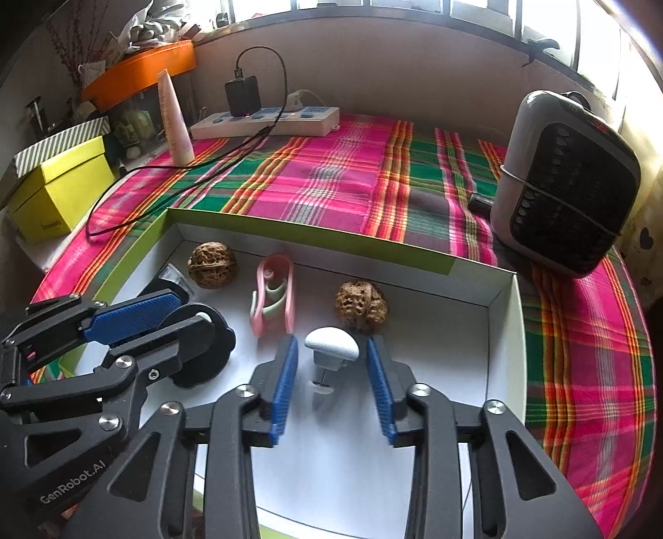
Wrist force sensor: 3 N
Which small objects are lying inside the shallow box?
Two walnuts, a pink clip and a white knob.
Determine whether the white tray at (504, 332) is positioned at a distance of less than 0.2 meters from the camera.
yes
For this image, is the camera closer to pixel (451, 168) or not, when compared with the white knob at (332, 346)?
no
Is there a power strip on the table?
Yes, a white power strip sits near the back of the table.
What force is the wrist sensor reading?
The wrist force sensor reads 3 N.
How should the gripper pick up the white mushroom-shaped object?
Close the fingers gently around the sides of its rounded cap, then lift it straight up.
Now find how far the plaid cloth at (332, 182) is from the white knob at (332, 346). [m]
0.167
